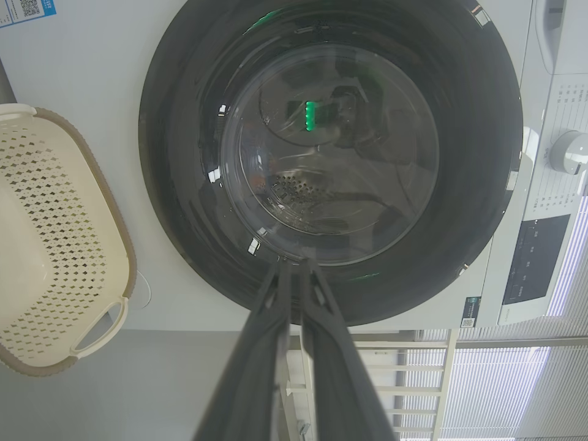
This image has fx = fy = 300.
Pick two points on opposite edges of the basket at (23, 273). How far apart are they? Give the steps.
Real span ≈ 29.0 cm
Endpoints: (23, 105), (23, 373)
Span in the image = 373 - 105 = 268 px
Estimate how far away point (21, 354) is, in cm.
35.2
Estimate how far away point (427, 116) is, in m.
0.396
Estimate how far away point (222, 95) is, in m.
0.382
